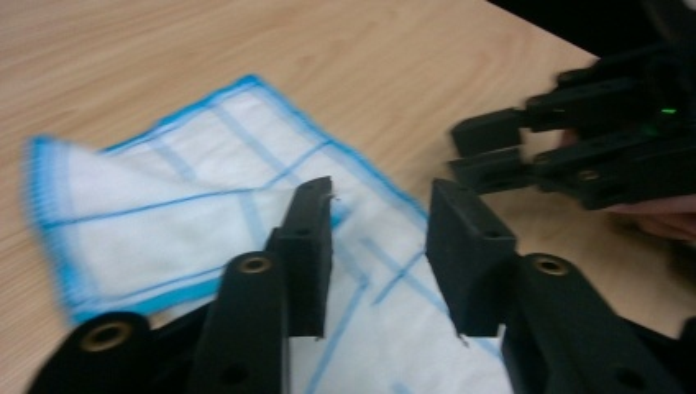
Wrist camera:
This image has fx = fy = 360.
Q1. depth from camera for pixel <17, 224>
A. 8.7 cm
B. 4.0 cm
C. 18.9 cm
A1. C. 18.9 cm

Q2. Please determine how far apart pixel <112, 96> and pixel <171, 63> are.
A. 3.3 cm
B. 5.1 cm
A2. B. 5.1 cm

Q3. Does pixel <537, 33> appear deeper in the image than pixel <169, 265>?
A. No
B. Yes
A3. B. Yes

